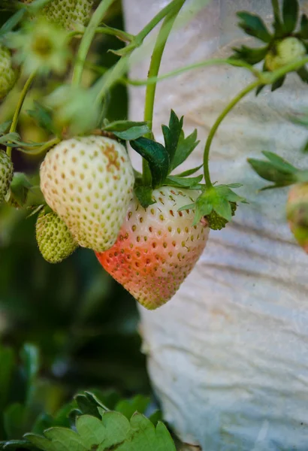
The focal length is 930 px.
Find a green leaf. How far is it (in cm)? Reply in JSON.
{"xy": [172, 134], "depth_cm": 28.6}
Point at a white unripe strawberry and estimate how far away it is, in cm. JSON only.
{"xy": [89, 187], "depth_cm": 25.9}
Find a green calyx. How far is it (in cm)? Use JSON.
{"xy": [167, 160], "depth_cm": 28.1}
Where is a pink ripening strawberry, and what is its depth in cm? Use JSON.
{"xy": [156, 246], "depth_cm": 29.1}
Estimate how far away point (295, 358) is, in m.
0.338
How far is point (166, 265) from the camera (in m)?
0.294
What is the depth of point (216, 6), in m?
0.327
